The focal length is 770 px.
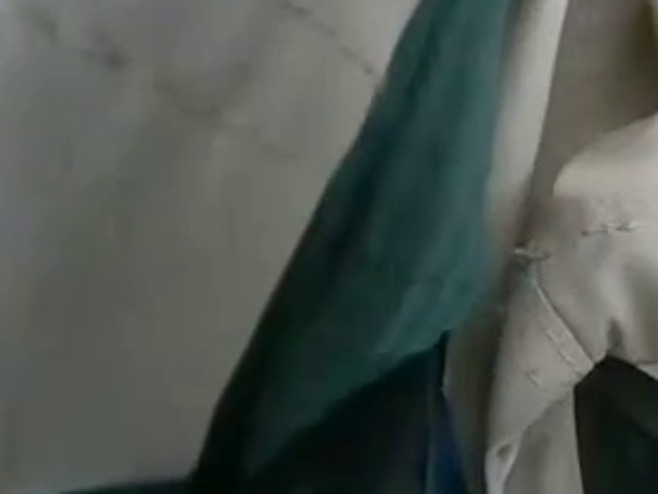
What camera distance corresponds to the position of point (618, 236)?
10.4 centimetres

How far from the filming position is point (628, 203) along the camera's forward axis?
10.5cm

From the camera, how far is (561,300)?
0.333 ft

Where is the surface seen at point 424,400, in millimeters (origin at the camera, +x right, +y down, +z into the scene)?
(11, 18, 89)

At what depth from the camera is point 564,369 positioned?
9.9 centimetres

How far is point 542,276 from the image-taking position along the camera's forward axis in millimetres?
102

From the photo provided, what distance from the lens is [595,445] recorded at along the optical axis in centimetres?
9.1

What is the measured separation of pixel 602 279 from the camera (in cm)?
10.2

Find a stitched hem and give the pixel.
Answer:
[526, 376]

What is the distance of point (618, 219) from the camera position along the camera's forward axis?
10.5cm
